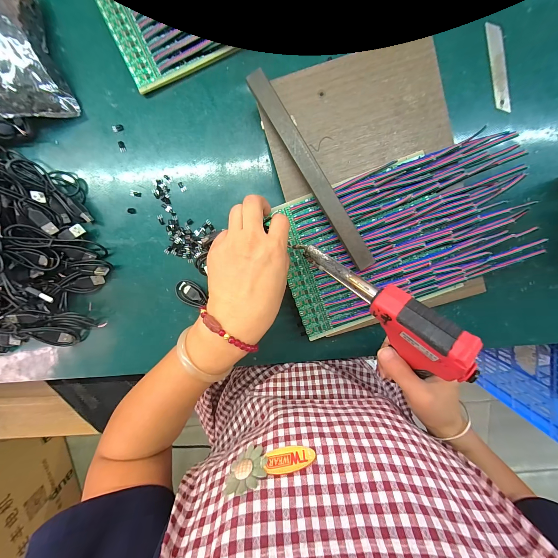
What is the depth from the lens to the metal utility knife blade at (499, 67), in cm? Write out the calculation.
Edges: (492, 23), (504, 112)
Actual span parallel to the image plane ≈ 10.8 cm
Span in pixels = √((504 − 492)² + (112 − 23)²) = 90 px
Focal length ≈ 250 px
Distance = focal length × actual span / span in pixels = 250 × 10.8 / 90 = 30.0 cm
